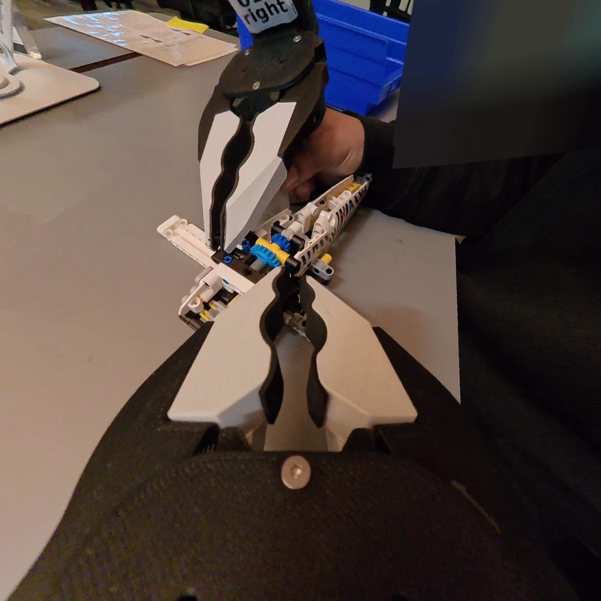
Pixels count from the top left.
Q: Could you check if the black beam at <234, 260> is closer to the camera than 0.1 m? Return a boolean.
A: False
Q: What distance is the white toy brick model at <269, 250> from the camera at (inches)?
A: 6.2 in
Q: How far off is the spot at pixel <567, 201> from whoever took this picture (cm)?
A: 20.9 cm
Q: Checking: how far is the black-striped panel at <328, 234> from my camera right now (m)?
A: 0.192 m
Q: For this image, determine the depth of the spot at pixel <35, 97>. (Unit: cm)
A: 31.5 cm
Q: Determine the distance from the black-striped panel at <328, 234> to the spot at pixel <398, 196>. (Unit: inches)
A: 5.9 in
